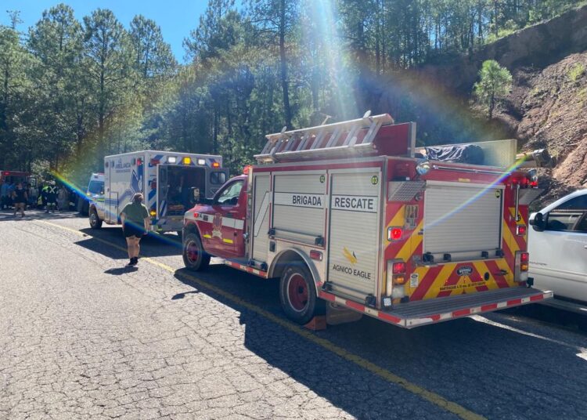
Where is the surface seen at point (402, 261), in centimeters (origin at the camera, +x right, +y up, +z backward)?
(115, -54, -484)

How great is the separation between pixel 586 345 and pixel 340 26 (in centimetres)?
3167

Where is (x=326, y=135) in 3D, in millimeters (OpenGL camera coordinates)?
(448, 1008, -6176)

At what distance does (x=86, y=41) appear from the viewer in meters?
36.8

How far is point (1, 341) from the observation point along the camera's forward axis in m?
5.32

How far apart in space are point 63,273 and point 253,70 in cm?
2407

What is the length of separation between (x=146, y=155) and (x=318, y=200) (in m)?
8.73

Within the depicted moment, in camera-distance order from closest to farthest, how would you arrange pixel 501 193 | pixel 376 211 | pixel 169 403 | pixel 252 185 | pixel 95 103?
pixel 169 403 < pixel 376 211 < pixel 501 193 < pixel 252 185 < pixel 95 103

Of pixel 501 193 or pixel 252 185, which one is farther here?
pixel 252 185

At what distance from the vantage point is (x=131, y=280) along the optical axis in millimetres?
8648

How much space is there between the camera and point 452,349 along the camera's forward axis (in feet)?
17.1

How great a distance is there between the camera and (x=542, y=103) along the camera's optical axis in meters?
25.5

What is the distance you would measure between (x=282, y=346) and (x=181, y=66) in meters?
39.5

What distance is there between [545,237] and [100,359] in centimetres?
604

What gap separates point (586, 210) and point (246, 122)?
28.8m

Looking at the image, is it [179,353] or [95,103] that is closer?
[179,353]

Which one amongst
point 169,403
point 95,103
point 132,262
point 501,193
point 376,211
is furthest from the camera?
point 95,103

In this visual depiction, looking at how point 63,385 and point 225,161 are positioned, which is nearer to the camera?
point 63,385

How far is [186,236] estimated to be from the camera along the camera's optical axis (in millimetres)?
9602

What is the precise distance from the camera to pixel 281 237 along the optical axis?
631 cm

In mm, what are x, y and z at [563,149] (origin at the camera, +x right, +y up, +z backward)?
(11248, 2530, -19109)

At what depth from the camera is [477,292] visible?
5531 mm

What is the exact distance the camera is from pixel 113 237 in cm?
1479
